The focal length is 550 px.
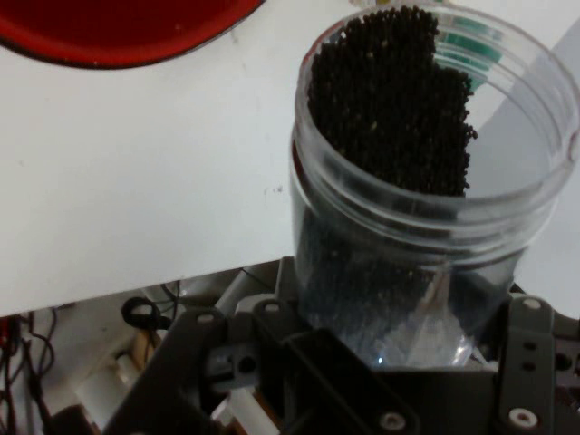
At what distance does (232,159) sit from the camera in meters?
0.404

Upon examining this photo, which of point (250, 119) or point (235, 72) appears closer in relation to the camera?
point (235, 72)

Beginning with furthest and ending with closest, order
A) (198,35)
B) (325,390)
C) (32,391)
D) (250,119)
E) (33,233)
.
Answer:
(32,391)
(250,119)
(33,233)
(198,35)
(325,390)

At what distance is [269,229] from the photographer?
20.89 inches

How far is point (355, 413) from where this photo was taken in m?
0.094

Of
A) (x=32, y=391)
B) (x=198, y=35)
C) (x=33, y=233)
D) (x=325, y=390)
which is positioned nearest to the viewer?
(x=325, y=390)

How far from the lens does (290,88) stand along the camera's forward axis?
0.398m

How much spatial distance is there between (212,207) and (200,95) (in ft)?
0.378

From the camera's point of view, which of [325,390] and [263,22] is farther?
[263,22]

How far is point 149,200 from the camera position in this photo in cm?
37.2

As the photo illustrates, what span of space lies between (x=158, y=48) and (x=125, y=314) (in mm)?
641

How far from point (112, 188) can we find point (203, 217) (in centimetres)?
10.3

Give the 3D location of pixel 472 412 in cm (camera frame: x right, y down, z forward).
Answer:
(3.5, 3.8, 10.6)

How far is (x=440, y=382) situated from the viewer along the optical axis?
0.115 m

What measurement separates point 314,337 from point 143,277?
1.107 feet

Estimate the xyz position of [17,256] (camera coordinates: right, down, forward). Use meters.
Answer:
(-0.159, 0.023, 0.323)

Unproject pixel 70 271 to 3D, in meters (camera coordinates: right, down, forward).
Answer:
(-0.146, 0.036, 0.366)

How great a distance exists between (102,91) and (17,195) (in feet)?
0.235

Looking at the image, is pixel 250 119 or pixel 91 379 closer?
pixel 250 119

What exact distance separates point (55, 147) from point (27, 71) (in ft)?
0.164

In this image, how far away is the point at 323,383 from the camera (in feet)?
0.339

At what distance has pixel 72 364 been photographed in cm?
167.7

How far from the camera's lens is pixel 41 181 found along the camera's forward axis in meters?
0.297
